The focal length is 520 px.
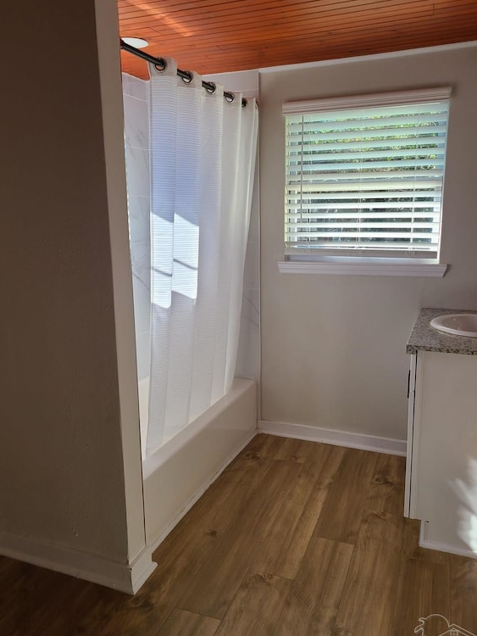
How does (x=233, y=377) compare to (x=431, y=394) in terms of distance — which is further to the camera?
(x=233, y=377)

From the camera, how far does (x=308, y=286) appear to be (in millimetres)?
3030

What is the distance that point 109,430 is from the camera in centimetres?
186

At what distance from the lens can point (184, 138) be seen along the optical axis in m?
2.22

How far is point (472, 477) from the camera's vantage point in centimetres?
212

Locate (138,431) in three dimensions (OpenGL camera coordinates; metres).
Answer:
(-0.37, -0.42, -1.96)

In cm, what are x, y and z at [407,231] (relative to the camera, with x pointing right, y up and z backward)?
(90, 46, -279)

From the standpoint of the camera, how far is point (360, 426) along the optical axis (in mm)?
3086

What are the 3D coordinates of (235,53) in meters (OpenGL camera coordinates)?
(-0.01, 1.33, -2.59)

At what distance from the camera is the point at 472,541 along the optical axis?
7.06ft

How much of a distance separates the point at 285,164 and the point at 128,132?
2.90ft

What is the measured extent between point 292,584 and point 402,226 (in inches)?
71.2

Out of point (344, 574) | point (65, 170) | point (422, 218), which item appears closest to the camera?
point (65, 170)

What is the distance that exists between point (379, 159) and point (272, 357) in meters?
1.29

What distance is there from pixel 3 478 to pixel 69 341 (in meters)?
0.70

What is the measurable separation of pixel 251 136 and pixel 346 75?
1.93 feet

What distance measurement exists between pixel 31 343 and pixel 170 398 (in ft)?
2.33

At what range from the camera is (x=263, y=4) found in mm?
1941

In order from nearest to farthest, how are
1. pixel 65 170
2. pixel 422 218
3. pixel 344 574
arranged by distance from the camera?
1. pixel 65 170
2. pixel 344 574
3. pixel 422 218

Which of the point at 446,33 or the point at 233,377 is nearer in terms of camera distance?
the point at 446,33

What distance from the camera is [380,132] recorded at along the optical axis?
2729 mm

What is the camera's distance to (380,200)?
280 centimetres

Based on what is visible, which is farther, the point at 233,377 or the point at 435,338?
the point at 233,377
